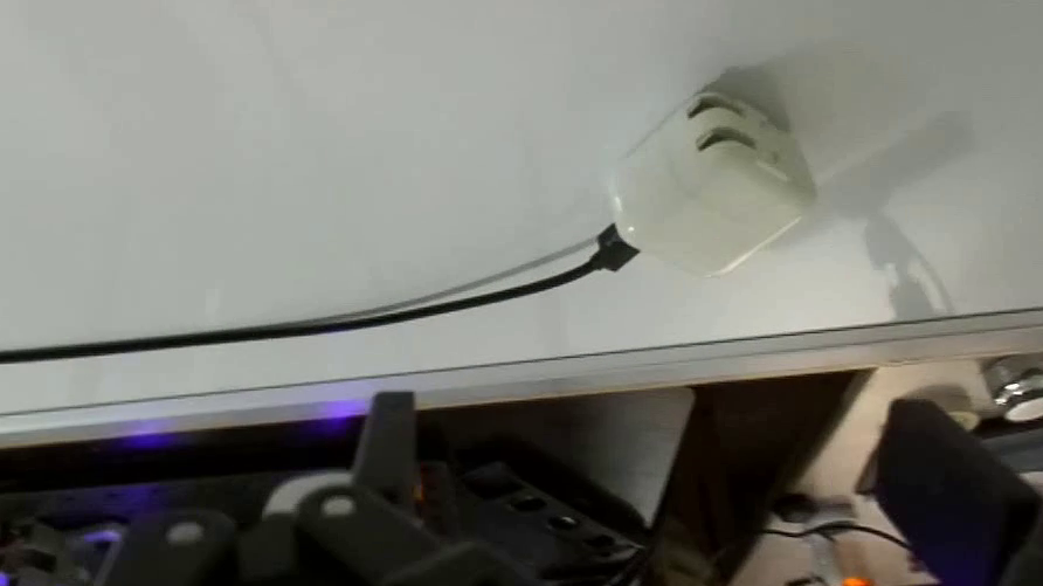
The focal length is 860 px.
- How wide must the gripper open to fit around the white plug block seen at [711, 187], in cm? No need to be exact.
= 5
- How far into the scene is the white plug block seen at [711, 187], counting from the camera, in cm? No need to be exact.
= 24
